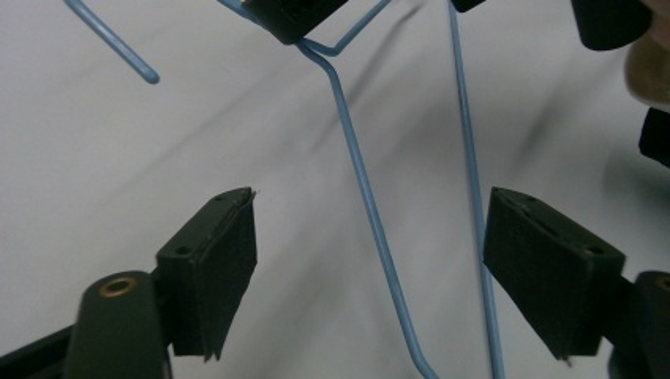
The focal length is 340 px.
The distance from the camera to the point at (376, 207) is 0.178 meters.
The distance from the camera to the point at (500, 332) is 0.155 meters.
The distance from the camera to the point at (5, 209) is 0.156 meters.
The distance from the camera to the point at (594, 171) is 0.207 meters.
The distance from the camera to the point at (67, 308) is 0.139 meters.
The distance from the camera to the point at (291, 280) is 0.155 meters.
